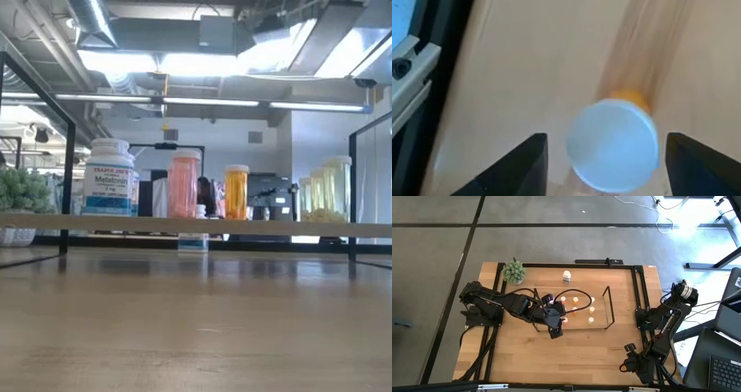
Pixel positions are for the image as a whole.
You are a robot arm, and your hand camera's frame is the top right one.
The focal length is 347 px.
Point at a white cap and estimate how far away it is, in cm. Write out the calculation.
Position in the image: (612, 143)
Opposite edges: (612, 99), (612, 193)
Size in the image = 193 - 99 = 94 px
True size ~ 2.7 cm
Distance from the camera = focal length * true size / size in the image = 347 * 2.7 / 94 = 10.0 cm
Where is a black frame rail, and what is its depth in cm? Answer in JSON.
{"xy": [452, 13], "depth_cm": 16.6}
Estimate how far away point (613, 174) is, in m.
0.099
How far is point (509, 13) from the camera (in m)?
0.170
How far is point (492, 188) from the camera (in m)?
0.066
